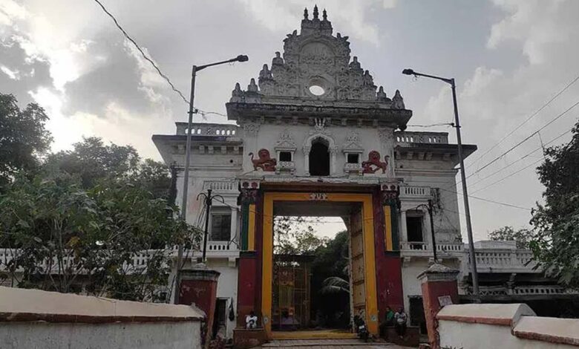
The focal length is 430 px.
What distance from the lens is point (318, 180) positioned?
1733cm

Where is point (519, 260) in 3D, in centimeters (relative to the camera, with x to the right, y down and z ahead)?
(924, 344, 1744)

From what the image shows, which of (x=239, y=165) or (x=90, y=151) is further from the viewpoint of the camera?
(x=90, y=151)

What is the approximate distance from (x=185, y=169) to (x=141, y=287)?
3460 millimetres

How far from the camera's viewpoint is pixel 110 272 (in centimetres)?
847

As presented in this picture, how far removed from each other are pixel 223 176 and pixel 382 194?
22.0 feet

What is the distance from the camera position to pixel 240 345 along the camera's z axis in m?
14.3

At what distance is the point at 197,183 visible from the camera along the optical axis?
1836 cm

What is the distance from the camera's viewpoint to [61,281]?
26.2 feet

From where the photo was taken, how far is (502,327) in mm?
5047

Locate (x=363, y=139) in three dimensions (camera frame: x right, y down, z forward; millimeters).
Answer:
(3173, -1515, 18688)

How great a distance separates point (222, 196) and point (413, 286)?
8.39 m

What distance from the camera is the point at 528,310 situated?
4938mm

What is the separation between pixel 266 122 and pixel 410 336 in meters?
9.97

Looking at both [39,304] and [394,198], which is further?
[394,198]

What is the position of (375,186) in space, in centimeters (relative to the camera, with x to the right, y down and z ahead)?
(353, 47, 1775)

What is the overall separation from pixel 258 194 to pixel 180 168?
3.78 metres

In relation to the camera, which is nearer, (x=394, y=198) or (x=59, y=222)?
(x=59, y=222)

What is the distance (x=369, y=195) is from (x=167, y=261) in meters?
9.57

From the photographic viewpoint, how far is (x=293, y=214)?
2145 centimetres

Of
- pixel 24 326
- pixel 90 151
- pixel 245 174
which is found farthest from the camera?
pixel 90 151

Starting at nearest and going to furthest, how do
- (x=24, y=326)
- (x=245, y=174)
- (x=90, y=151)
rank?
1. (x=24, y=326)
2. (x=245, y=174)
3. (x=90, y=151)

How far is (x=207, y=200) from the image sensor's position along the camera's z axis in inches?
564
